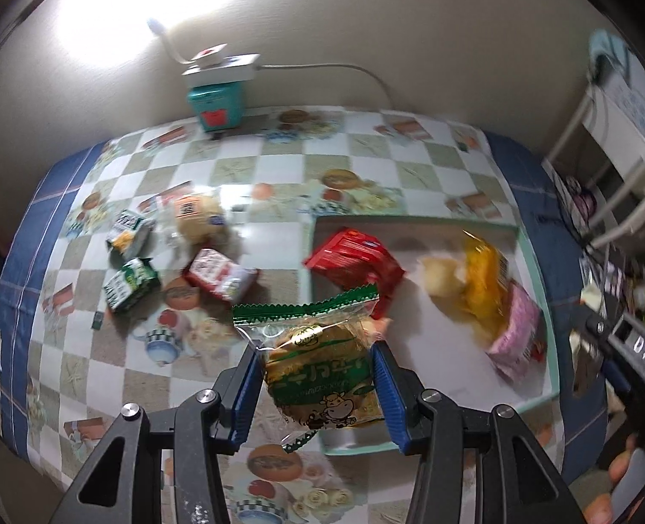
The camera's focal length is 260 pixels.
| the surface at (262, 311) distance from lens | 4.5 inches. |
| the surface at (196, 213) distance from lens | 10.2 inches. |
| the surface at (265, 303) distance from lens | 10.4 inches. |
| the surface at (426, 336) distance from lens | 9.9 inches. |
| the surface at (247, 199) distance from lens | 12.7 inches. |
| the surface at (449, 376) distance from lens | 9.1 inches. |
